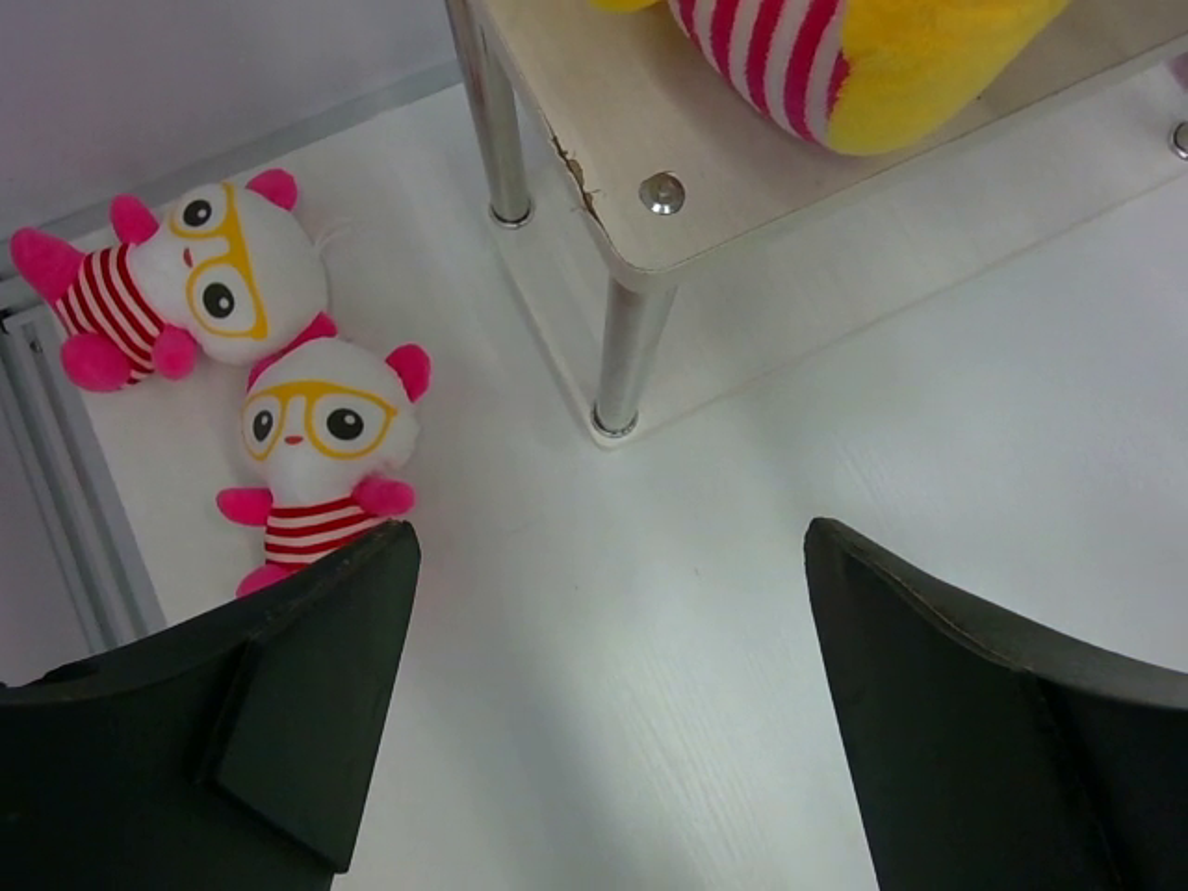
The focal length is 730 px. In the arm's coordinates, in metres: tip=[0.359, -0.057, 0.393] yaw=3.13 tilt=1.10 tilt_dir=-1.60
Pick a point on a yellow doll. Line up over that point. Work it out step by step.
Yellow doll: at (856, 75)
Going straight down, the gripper lands at: (602, 592)
Gap right in the picture ≈ 0.049 m
Gap up in the picture ≈ 0.089 m
Picture right, in the arm's axes = (cos(yaw), sin(yaw)) = (cos(3.13), sin(3.13)) = (-1.000, 0.012)
Picture up, in the arm's axes = (-sin(yaw), cos(yaw)) = (-0.012, -1.000)
Move = gap right × picture right + gap up × picture up = 0.049 × (-1.000, 0.012) + 0.089 × (-0.012, -1.000) = (-0.050, -0.088) m
Goal = tip + move = (0.359, -0.057) + (-0.050, -0.088) = (0.309, -0.145) m
Length of the move = √((-0.050)² + (-0.088)²) = 0.101 m
Lined up already (within 0.02 m)? 0.101 ≥ 0.02, so no
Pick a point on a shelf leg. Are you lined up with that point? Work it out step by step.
Shelf leg: at (489, 88)
Going straight down, the gripper lands at: (602, 592)
Gap right in the picture ≈ -0.056 m
Gap up in the picture ≈ 0.234 m
Picture right, in the arm's axes = (cos(yaw), sin(yaw)) = (cos(3.13), sin(3.13)) = (-1.000, 0.012)
Picture up, in the arm's axes = (-sin(yaw), cos(yaw)) = (-0.012, -1.000)
Move = gap right × picture right + gap up × picture up = -0.056 × (-1.000, 0.012) + 0.234 × (-0.012, -1.000) = (0.053, -0.235) m
Goal = tip + move = (0.359, -0.057) + (0.053, -0.235) = (0.412, -0.292) m
Length of the move = √(0.053² + (-0.235)²) = 0.241 m
Lined up (within 0.02 m)? 0.241 ≥ 0.02, so no
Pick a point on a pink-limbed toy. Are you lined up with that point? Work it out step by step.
Pink-limbed toy: at (219, 279)
Going straight down, the gripper lands at: (602, 592)
Gap right in the picture ≈ -0.246 m
Gap up in the picture ≈ 0.195 m
Picture right, in the arm's axes = (cos(yaw), sin(yaw)) = (cos(3.13), sin(3.13)) = (-1.000, 0.012)
Picture up, in the arm's axes = (-sin(yaw), cos(yaw)) = (-0.012, -1.000)
Move = gap right × picture right + gap up × picture up = -0.246 × (-1.000, 0.012) + 0.195 × (-0.012, -1.000) = (0.244, -0.198) m
Goal = tip + move = (0.359, -0.057) + (0.244, -0.198) = (0.603, -0.255) m
Length of the move = √(0.244² + (-0.198)²) = 0.314 m
Lined up (within 0.02 m)? 0.314 ≥ 0.02, so no
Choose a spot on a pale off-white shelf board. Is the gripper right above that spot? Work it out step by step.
Pale off-white shelf board: at (925, 232)
Going straight down, the gripper lands at: (602, 592)
Gap right in the picture ≈ 0.225 m
Gap up in the picture ≈ 0.243 m
Picture right, in the arm's axes = (cos(yaw), sin(yaw)) = (cos(3.13), sin(3.13)) = (-1.000, 0.012)
Picture up, in the arm's axes = (-sin(yaw), cos(yaw)) = (-0.012, -1.000)
Move = gap right × picture right + gap up × picture up = 0.225 × (-1.000, 0.012) + 0.243 × (-0.012, -1.000) = (-0.228, -0.240) m
Goal = tip + move = (0.359, -0.057) + (-0.228, -0.240) = (0.131, -0.297) m
Length of the move = √((-0.228)² + (-0.240)²) = 0.331 m
Lined up (within 0.02 m)? 0.331 ≥ 0.02, so no
